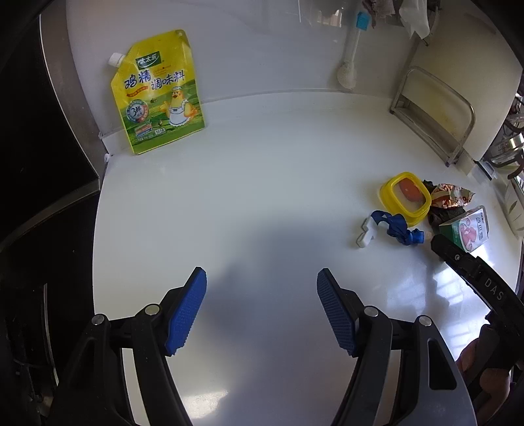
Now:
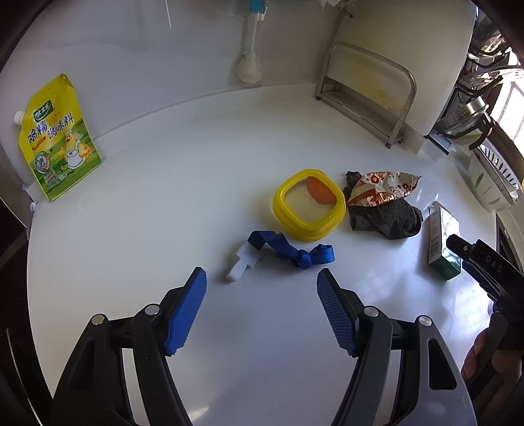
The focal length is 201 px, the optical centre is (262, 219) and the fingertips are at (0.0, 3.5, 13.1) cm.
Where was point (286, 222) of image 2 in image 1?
[392, 208]
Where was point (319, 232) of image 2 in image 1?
[415, 219]
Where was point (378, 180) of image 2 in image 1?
[448, 189]
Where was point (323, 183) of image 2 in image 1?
[415, 185]
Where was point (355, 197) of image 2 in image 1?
[433, 199]
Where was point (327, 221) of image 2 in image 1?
[420, 213]
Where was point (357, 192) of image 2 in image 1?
[435, 196]
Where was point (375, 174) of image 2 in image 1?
[446, 185]
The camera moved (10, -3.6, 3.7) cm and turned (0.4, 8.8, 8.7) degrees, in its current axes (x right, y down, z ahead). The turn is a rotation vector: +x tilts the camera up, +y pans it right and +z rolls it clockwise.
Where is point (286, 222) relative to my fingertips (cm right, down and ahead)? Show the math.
In image 1: (392, 208)
Lens distortion: too large to triangulate
Depth ≈ 19.4 cm
Right of the camera = (x - centre x) × depth / focal length = (286 - 262) × 19.4 / 201 = 2.3 cm
Down from the camera = (y - centre y) × depth / focal length = (222 - 219) × 19.4 / 201 = 0.3 cm
Offset = (right, down, depth) - fingertips = (2.3, 0.3, 19.4) - (0.0, 3.5, 13.1) = (2.3, -3.2, 6.3) cm
Is that point where the fingertips would close? no
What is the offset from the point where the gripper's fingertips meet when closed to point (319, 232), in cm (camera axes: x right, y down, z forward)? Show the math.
In image 1: (415, 219)
Lens distortion: too large to triangulate
Depth ≈ 18.3 cm
Right of the camera = (x - centre x) × depth / focal length = (319 - 262) × 18.3 / 201 = 5.2 cm
Down from the camera = (y - centre y) × depth / focal length = (232 - 219) × 18.3 / 201 = 1.2 cm
Offset = (right, down, depth) - fingertips = (5.2, 1.2, 18.3) - (0.0, 3.5, 13.1) = (5.2, -2.3, 5.2) cm
Is that point where the fingertips would close? no
